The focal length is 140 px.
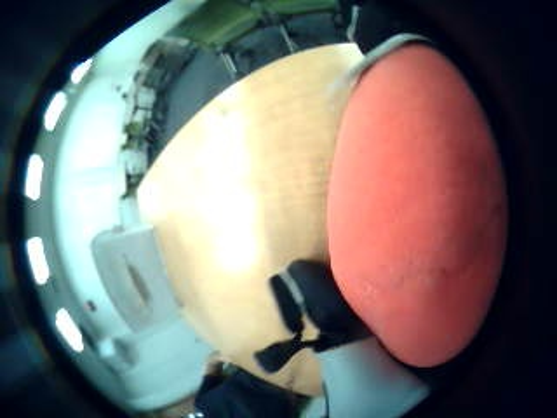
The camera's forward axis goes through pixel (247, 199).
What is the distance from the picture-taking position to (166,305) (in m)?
0.232

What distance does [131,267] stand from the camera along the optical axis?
19.3 centimetres

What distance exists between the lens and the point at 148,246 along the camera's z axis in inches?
9.17

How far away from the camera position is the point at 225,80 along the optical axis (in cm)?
99.0
